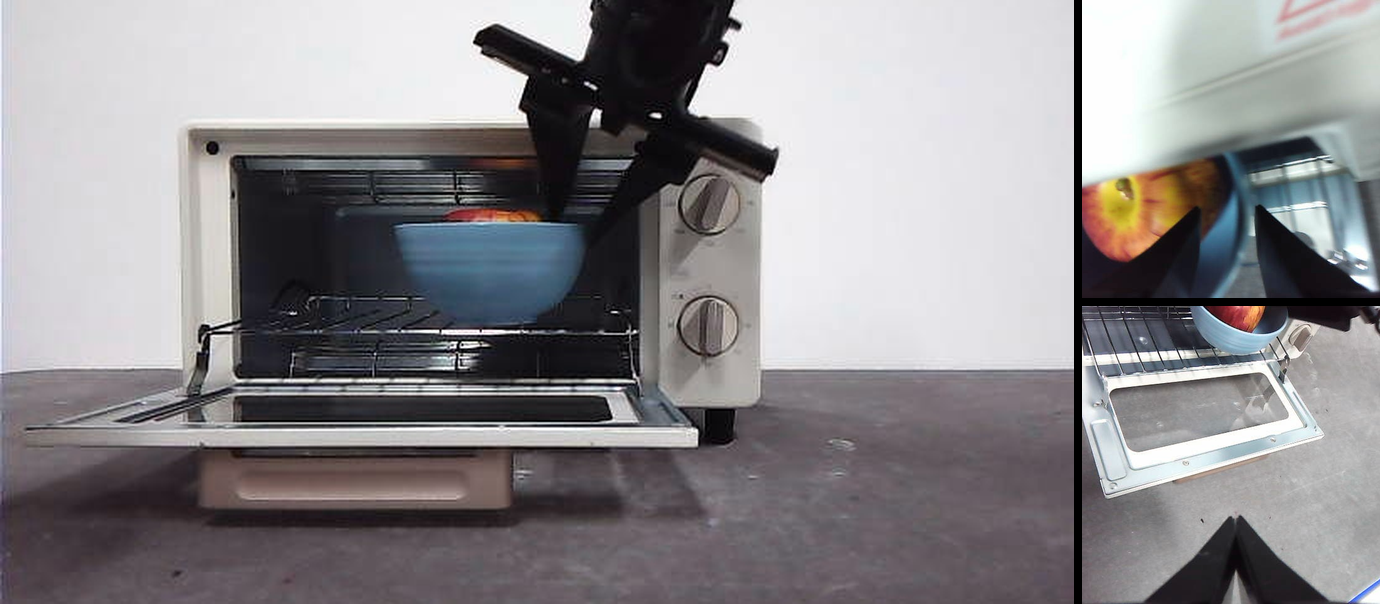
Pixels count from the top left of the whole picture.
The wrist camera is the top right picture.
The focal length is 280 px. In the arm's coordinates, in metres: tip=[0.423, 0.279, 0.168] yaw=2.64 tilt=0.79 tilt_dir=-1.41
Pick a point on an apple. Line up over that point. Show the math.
Apple: pixel (1141, 210)
Going straight down, the gripper lands at: (1242, 215)
Gap right in the image ≈ -0.038 m
Gap up in the image ≈ 0.002 m
Image right, in the arm's axes = (cos(yaw), sin(yaw)) = (cos(2.64), sin(2.64)) = (-0.877, 0.481)
Image up, in the arm's axes = (-sin(yaw), cos(yaw)) = (-0.481, -0.877)
Move = gap right × image right + gap up × image up = -0.038 × (-0.877, 0.481) + 0.002 × (-0.481, -0.877) = (0.032, -0.020) m
New position = tip + move = (0.423, 0.279) + (0.032, -0.020) = (0.455, 0.259) m
Length of the move = √(0.032² + (-0.020)²) = 0.038 m
Lined up already (within 0.02 m)? 0.038 ≥ 0.02, so no
